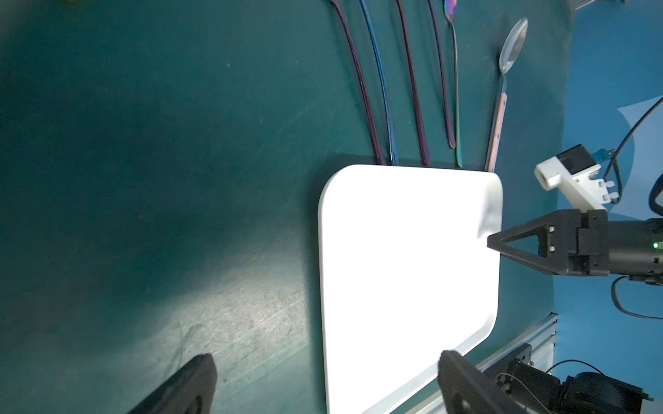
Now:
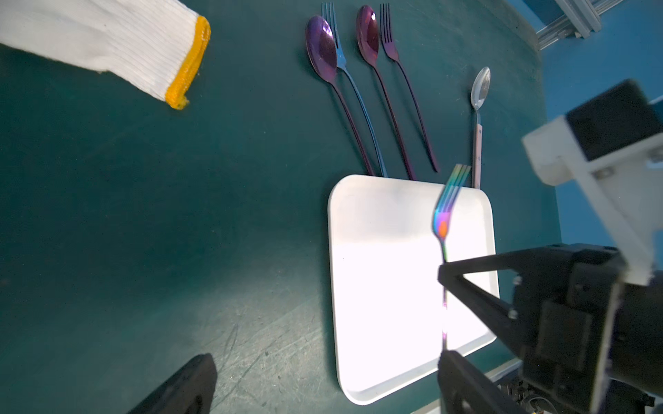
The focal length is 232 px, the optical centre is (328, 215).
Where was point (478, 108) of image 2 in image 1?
[505, 72]
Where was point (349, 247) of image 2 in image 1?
[342, 243]
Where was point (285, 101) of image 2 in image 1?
[260, 19]
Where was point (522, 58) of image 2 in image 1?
[555, 17]
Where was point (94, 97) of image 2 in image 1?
out of view
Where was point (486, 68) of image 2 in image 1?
[524, 20]
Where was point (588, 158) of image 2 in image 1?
moved
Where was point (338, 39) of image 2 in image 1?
out of view
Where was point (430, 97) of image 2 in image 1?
[456, 49]
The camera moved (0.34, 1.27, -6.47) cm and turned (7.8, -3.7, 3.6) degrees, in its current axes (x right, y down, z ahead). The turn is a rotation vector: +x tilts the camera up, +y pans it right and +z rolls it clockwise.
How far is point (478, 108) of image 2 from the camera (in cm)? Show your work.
Same point in image 1: (505, 72)
Lens distortion: small, but non-square pixels can throw off triangulation
Depth by eye: about 40.4 cm
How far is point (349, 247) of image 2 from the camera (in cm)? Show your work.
Same point in image 1: (342, 243)
Lens distortion: small
Corrected for the turn = (342, 243) rotated by (-7.8, 3.7, -3.6) degrees = (361, 275)
Disparity in y = 275 - 247 = 28 px
Pixels from centre = 275 - 215 = 60 px
Depth = (focal length * move down - pixels from centre * move ahead) / disparity = (232 * 1.27 - 60 * (-6.47)) / 28 = (294.64 - (-388.2)) / 28 = 682.84 / 28 = 24.4 cm
